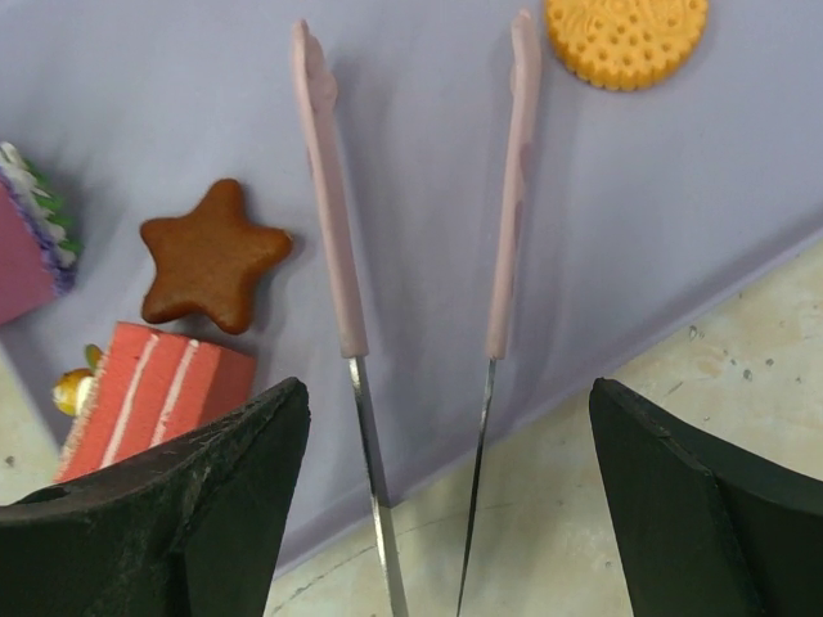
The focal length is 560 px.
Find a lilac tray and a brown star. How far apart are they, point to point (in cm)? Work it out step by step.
Lilac tray: pixel (704, 172), depth ≈ 17.2 cm
Brown star: pixel (215, 251), depth ≈ 16.9 cm
Difference across the image ≈ 15.3 cm
Depth difference = 17.2 − 16.9 = 0.3 cm
Straight-line distance = √(difference across the image² + depth difference²) = √(15.3² + 0.3²) = 15.3 cm
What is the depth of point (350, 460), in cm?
17.6
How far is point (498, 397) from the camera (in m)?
0.175
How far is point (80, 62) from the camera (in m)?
0.186
